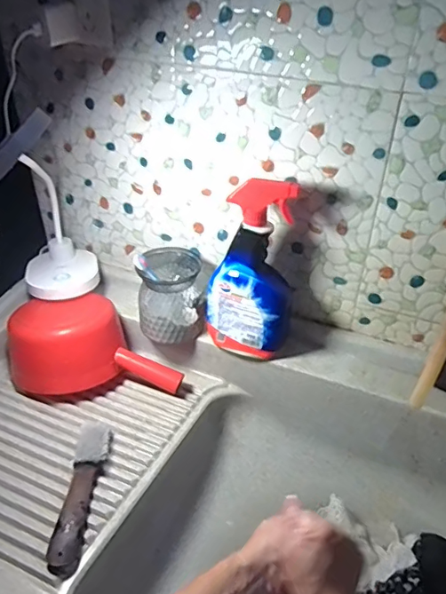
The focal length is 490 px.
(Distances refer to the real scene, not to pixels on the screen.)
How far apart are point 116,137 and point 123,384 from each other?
0.39 metres

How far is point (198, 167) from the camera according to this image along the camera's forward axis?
0.74 m

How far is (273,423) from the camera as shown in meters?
0.82

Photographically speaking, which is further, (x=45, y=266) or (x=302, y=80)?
(x=45, y=266)

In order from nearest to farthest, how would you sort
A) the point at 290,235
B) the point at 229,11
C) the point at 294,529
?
the point at 294,529
the point at 229,11
the point at 290,235

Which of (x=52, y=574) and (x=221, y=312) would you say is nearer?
(x=52, y=574)

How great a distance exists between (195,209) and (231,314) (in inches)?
6.97

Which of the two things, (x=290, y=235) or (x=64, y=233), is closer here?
(x=290, y=235)

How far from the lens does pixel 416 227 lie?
651 millimetres

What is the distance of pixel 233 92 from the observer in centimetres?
66.6

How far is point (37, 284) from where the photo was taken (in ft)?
2.73

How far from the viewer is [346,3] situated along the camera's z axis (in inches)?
21.77

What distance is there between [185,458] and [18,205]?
0.55 metres

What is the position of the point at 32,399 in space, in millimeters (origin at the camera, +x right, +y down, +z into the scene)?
(-292, 157, 758)

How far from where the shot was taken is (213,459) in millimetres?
785

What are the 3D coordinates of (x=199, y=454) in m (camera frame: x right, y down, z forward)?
(-0.036, 0.243, 0.755)

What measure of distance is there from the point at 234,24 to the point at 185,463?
1.938 ft

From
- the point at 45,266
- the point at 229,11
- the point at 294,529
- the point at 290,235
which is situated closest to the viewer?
the point at 294,529

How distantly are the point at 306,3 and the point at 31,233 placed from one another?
62.2cm

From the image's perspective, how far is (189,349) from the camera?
826 mm

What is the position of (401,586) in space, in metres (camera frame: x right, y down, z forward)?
(0.224, 0.364, 0.605)

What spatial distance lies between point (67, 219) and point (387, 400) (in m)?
0.62

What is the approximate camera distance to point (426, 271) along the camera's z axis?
67.7cm
